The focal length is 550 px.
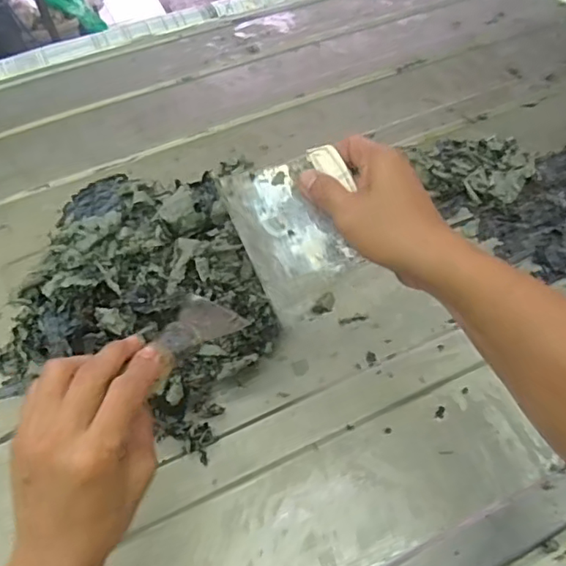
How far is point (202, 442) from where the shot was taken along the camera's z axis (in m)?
0.484

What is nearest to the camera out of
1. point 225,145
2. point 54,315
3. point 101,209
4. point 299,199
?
point 299,199

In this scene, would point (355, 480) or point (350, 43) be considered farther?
point (350, 43)

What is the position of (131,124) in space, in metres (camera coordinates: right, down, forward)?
(-0.218, -0.227, 0.793)

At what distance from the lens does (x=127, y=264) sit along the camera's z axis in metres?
0.540

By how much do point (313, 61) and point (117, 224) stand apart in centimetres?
48.1

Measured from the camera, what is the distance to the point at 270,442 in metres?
0.490

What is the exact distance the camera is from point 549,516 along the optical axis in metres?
0.459

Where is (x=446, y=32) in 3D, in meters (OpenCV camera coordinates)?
(0.271, -0.415, 0.915)

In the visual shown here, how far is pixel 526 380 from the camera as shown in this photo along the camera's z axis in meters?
0.346

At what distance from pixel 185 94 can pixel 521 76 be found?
498mm

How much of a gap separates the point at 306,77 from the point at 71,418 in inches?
26.36

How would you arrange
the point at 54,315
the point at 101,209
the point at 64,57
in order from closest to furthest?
1. the point at 54,315
2. the point at 101,209
3. the point at 64,57

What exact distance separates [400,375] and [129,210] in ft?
1.037

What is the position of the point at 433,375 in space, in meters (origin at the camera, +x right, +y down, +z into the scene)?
(0.139, 0.086, 0.512)

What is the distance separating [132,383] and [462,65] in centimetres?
72.7

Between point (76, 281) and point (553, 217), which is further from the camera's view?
point (553, 217)

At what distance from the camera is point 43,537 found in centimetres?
31.9

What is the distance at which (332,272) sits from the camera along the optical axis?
424 millimetres

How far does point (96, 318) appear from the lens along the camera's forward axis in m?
0.502

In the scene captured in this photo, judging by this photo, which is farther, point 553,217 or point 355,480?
point 553,217

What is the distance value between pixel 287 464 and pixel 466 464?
0.155 metres

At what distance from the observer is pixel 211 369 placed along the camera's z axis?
51.9 centimetres
